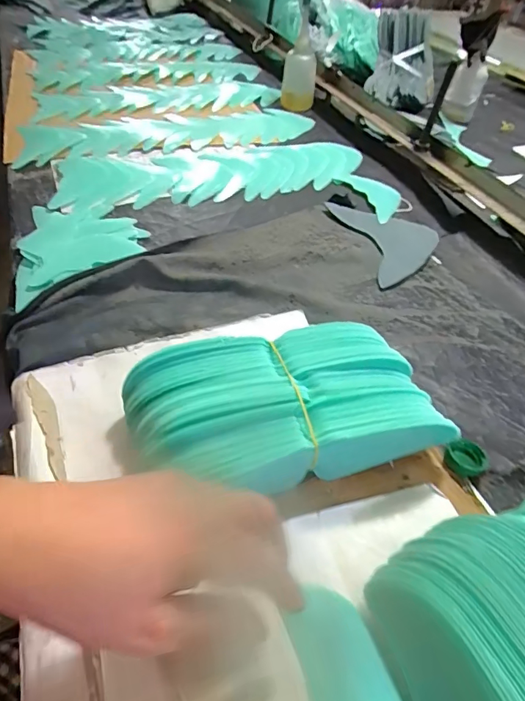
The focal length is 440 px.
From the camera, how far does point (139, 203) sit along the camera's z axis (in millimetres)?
608

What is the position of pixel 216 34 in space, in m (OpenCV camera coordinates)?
(-0.120, -0.815, 1.142)

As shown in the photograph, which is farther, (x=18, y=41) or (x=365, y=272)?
(x=18, y=41)

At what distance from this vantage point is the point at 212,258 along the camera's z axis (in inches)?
20.27

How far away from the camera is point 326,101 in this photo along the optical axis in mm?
855

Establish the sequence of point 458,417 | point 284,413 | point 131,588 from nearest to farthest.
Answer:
point 131,588
point 284,413
point 458,417

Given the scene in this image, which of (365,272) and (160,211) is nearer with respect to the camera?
(365,272)

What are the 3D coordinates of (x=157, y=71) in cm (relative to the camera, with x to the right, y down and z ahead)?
(-22.4, -59.5, 94.6)

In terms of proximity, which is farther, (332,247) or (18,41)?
(18,41)

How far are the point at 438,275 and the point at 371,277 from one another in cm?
9.1

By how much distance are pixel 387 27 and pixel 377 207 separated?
509 mm

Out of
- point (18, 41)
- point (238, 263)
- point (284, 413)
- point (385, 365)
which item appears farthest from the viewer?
point (18, 41)

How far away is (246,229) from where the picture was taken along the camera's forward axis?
57.2 cm

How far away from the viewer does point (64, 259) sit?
492mm

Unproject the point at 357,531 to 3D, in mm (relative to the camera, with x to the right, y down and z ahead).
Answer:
(69, 132, 326)

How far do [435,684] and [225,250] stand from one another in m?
0.43

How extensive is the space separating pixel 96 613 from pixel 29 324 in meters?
0.34

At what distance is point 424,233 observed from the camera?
59.8 cm

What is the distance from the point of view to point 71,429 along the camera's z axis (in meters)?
0.38

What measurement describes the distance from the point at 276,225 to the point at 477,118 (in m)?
0.63

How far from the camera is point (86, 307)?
463 millimetres

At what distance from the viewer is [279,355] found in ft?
1.21

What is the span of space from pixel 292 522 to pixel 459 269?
408mm
